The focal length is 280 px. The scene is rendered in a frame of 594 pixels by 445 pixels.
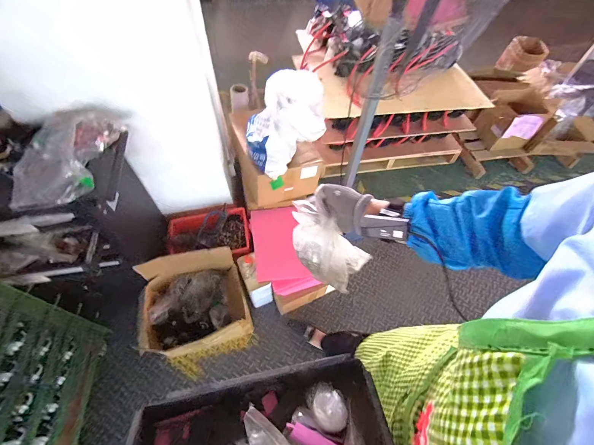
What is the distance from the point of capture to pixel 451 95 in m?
1.533

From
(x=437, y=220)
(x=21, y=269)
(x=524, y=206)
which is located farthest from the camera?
(x=21, y=269)

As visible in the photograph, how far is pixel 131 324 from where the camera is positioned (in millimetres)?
1363

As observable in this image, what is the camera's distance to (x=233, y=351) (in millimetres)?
1283

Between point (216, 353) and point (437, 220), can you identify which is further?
point (216, 353)

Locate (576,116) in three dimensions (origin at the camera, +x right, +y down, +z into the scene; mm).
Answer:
(1872, -711, 1868)

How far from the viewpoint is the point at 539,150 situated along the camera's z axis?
1842 mm

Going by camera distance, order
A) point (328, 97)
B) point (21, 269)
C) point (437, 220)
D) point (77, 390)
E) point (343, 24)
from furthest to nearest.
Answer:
point (343, 24), point (328, 97), point (77, 390), point (21, 269), point (437, 220)

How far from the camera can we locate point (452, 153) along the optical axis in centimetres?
190.1

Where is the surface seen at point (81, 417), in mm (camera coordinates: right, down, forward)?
(-837, 761, 1086)

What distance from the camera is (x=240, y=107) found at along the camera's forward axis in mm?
1566

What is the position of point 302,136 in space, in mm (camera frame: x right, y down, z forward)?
(22, -348, 1133)

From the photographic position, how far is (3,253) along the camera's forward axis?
2.783 ft

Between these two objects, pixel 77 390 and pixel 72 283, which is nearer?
pixel 77 390

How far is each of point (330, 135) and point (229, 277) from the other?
3.182ft

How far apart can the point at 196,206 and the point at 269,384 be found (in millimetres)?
1122

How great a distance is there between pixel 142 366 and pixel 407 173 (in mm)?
1882

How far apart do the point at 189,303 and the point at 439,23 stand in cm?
212.7

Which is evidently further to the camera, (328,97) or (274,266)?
(328,97)

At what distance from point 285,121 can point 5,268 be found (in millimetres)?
1007

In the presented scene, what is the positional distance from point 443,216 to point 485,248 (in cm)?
6.7

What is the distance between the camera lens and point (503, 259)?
36.8 centimetres

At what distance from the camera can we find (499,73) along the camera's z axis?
6.473 feet
